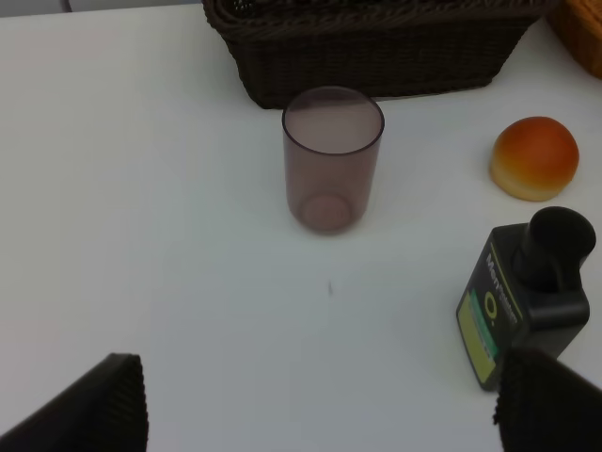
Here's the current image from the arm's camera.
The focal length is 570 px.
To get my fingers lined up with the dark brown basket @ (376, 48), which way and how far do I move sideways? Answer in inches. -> 2.2 inches right
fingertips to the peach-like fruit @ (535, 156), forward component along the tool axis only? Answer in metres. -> 0.313 metres
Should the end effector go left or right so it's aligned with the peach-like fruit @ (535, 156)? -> right
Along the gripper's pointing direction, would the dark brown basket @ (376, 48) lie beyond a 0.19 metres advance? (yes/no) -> yes
